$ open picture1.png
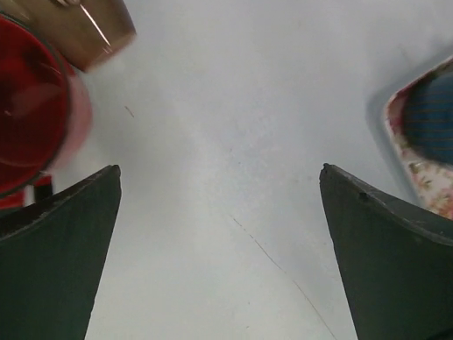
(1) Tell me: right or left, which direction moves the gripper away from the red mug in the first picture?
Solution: right
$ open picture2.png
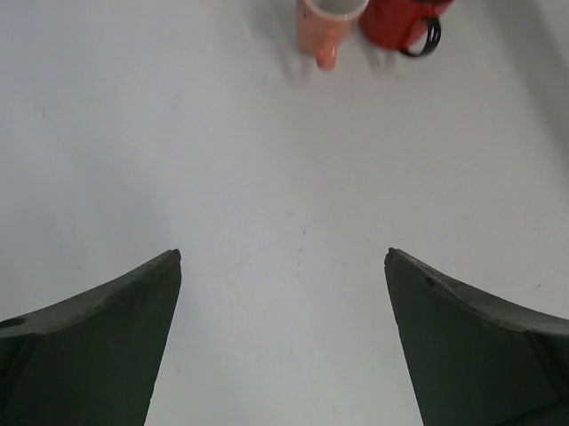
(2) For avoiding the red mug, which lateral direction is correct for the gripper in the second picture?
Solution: left
